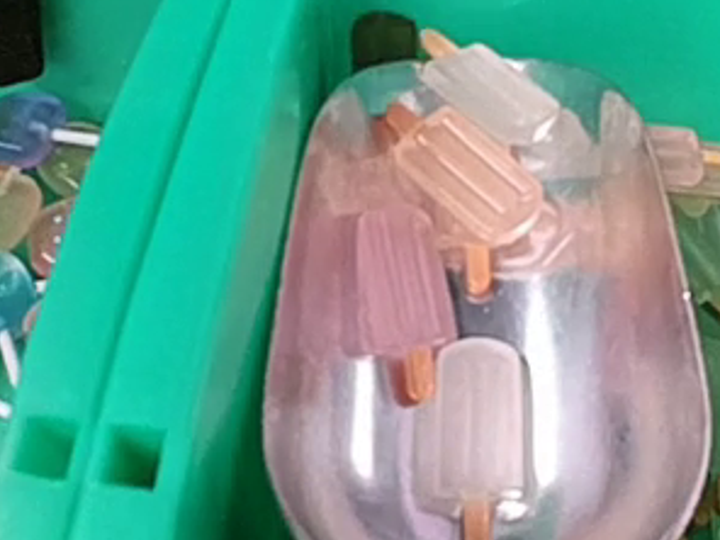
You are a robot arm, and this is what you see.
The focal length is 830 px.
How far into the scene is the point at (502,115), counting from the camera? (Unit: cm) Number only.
13.6

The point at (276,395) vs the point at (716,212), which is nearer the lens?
point at (276,395)

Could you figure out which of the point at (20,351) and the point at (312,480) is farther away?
point at (20,351)

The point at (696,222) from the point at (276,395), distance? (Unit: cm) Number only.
11.5

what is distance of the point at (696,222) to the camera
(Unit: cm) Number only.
17.4

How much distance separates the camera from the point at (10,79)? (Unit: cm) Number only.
17.9

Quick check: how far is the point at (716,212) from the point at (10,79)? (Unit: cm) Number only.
16.6

